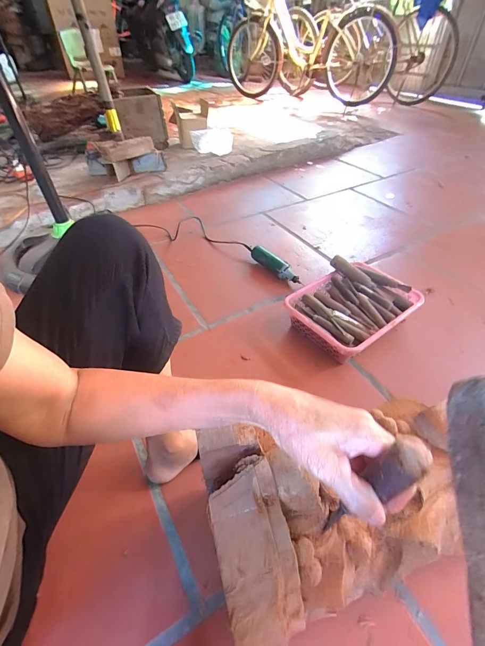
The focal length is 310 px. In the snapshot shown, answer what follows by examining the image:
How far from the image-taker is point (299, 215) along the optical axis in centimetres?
130.9

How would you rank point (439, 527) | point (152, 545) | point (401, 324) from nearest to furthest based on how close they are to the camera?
point (439, 527) → point (152, 545) → point (401, 324)

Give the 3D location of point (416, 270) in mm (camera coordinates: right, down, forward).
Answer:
(595, -179, 1058)

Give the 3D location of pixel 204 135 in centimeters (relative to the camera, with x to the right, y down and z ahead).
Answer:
(-20.4, -101.1, 166.0)

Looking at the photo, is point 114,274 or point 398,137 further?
point 398,137

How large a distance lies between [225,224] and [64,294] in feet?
3.245

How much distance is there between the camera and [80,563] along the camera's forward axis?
48.3cm

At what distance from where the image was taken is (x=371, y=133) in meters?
2.112

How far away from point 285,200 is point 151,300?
1.225 m

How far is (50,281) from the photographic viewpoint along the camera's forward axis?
342 mm

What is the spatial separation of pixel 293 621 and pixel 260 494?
0.104 metres

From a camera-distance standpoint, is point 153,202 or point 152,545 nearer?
point 152,545

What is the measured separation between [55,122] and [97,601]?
2513 millimetres

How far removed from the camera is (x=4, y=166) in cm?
158.5

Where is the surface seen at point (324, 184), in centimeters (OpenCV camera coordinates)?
(41.0, -69.6, 155.1)

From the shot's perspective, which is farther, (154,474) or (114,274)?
(154,474)

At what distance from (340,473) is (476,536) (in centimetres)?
9.9

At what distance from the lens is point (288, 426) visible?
242 mm

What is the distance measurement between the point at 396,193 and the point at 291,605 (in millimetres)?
1625

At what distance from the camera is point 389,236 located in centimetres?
119.3

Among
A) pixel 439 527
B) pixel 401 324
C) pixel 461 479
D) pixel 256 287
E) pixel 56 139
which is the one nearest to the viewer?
pixel 461 479

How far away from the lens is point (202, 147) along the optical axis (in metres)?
1.736

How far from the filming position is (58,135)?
79.43 inches
